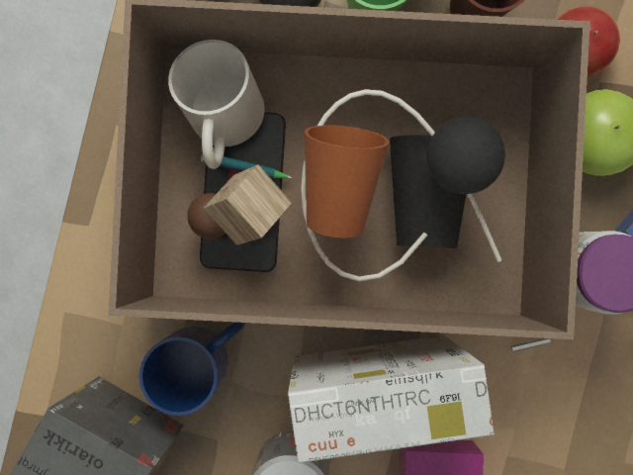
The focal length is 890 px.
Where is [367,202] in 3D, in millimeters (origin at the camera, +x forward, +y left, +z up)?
(768, -44, 30)

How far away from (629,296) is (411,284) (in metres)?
0.22

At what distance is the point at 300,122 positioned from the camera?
0.90 meters

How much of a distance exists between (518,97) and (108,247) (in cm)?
43.9

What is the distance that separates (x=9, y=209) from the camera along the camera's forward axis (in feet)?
5.03

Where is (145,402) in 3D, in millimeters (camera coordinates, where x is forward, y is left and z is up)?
(899, 171, -166)

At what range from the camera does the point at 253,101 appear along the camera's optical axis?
2.719 ft

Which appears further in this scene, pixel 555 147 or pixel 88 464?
pixel 555 147

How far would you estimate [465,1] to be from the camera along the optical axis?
800mm

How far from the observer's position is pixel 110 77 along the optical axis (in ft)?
2.95

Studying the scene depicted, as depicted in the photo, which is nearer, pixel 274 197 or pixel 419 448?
pixel 274 197

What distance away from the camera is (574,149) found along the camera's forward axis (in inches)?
28.97

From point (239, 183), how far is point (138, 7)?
0.555 feet

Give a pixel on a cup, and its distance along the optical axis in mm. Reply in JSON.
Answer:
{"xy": [422, 197], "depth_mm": 823}

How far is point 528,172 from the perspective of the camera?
0.89m

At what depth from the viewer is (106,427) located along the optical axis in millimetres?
762

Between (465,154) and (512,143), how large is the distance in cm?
17.6

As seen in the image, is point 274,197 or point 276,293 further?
point 276,293
